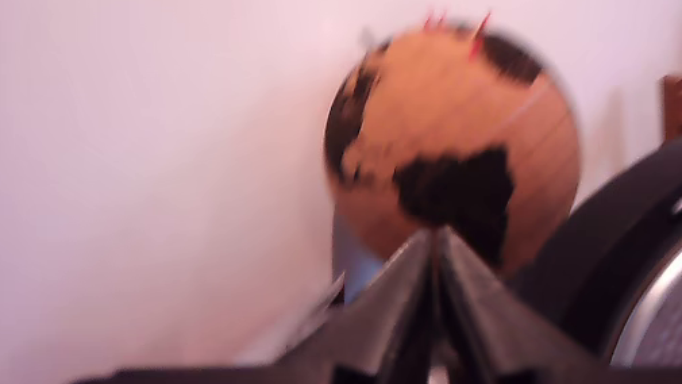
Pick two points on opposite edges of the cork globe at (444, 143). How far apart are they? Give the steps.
Actual size: about 22.8 cm
Endpoints: (325, 128), (580, 162)
Size in pixels = sqrt((580 - 325)^2 + (162 - 128)^2) = 257 px
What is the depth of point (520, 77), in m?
0.52
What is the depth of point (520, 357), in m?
0.08
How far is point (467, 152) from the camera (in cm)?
48.1
